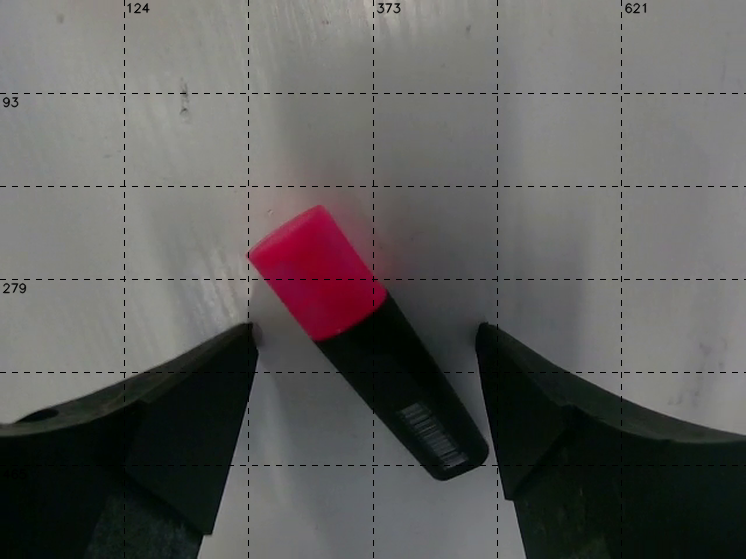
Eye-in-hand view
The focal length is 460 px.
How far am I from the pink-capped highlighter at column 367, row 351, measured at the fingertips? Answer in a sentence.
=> It's 0.014 m.
